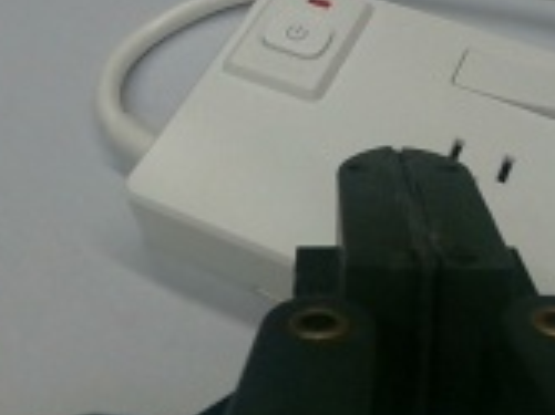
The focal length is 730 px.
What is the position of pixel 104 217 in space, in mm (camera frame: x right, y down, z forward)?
(-47, 2, 202)

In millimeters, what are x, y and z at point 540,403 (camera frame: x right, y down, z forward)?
(23, 17, 62)

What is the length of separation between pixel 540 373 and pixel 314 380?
0.02 m

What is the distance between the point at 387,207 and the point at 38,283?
5.03 inches

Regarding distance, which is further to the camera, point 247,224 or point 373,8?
point 373,8

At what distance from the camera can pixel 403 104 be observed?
18.2 cm

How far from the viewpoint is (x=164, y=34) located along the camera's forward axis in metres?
0.23

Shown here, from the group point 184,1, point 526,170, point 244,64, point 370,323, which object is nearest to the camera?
point 370,323

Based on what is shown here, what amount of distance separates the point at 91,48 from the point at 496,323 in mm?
192

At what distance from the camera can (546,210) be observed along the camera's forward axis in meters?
0.16

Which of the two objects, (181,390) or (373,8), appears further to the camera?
(373,8)

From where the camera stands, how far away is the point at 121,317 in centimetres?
18.7

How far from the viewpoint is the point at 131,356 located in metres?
0.18

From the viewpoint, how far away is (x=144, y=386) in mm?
177

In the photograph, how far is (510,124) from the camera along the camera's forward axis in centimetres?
17.6

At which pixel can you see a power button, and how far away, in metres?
(297, 44), 0.192 metres

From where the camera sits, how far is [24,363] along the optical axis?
18.3 cm
